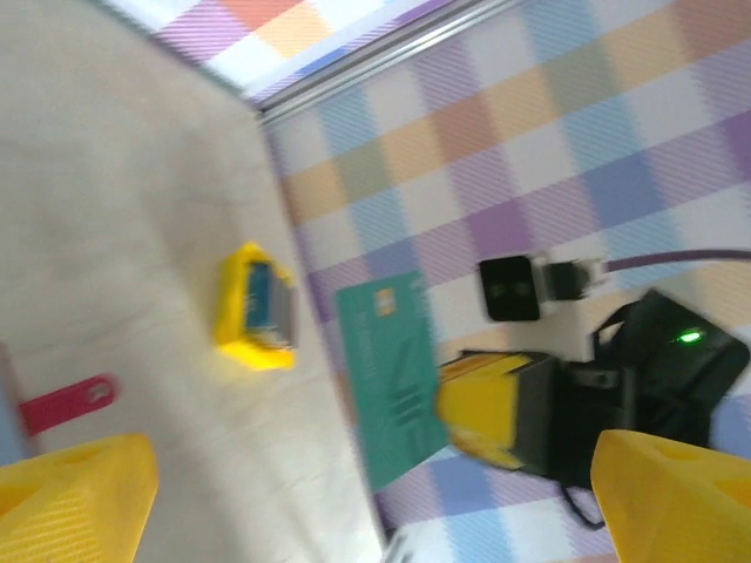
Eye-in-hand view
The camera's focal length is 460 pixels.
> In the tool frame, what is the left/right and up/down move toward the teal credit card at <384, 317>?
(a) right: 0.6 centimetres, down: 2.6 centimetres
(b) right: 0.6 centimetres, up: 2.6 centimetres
(a) right: 0.6 centimetres, down: 2.6 centimetres
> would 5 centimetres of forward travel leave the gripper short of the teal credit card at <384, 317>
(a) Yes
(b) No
(a) Yes
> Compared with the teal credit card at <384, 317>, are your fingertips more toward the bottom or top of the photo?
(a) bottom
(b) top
(a) bottom
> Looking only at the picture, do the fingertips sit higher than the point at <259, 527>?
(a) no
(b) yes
(b) yes
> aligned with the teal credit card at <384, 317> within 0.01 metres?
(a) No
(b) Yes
(a) No
